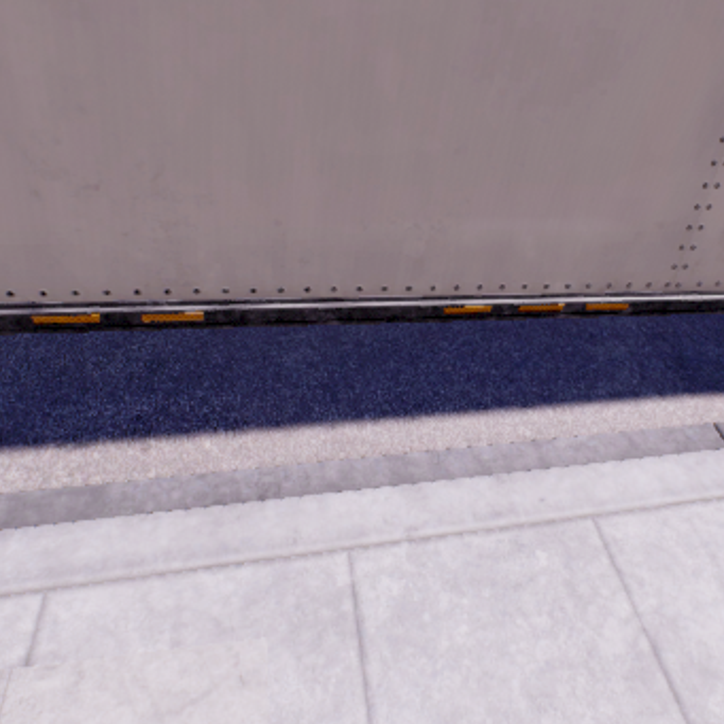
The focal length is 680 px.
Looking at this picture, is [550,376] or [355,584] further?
[550,376]

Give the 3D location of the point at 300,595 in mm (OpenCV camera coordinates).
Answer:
(-240, 1006, 3163)

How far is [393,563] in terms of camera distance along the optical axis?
3277mm

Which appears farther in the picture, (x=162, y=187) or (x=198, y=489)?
(x=198, y=489)

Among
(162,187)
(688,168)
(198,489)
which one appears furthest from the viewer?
(198,489)

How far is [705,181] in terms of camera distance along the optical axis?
3069 mm

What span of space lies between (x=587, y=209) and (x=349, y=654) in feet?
7.33

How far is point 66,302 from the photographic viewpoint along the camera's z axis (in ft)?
10.3

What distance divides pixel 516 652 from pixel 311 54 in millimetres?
2579

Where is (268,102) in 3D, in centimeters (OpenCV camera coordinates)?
(-35, -101, 264)

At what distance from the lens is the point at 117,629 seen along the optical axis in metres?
3.06

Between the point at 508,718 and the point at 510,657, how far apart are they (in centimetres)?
24

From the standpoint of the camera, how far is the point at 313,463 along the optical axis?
3980mm

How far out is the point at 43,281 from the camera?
3.06 meters

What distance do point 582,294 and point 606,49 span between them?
1.27 meters

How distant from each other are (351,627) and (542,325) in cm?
290

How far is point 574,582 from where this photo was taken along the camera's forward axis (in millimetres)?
3193

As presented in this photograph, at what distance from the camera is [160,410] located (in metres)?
4.37

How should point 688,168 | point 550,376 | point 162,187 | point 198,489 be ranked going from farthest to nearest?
1. point 550,376
2. point 198,489
3. point 688,168
4. point 162,187

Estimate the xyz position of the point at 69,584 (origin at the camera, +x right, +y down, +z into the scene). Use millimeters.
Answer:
(-1195, 917, 3203)

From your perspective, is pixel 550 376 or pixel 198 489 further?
pixel 550 376

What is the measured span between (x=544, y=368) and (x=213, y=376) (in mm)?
2249

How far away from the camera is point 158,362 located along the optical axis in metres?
4.70
